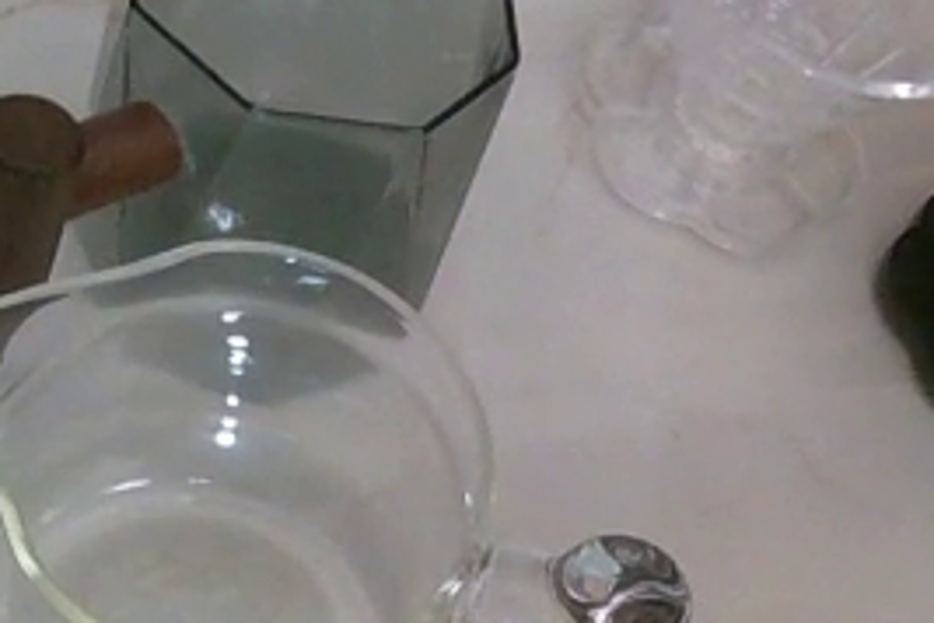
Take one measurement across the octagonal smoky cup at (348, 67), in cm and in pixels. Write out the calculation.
Actual span ≈ 8.1 cm
Edge pixels: (102, 40), (509, 86)
Apparent span = √((509 - 102)² + (86 - 40)²) = 410 px
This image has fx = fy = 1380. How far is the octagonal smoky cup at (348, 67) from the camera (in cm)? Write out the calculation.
Depth = focal length × actual span / apparent span = 1380 × 8.1 / 410 = 27.3 cm
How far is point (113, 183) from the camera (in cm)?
26.0
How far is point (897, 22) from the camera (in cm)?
40.5
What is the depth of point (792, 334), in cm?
40.8
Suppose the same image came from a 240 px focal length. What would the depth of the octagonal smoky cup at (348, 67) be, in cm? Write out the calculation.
Depth = focal length × actual span / apparent span = 240 × 8.1 / 410 = 4.7 cm
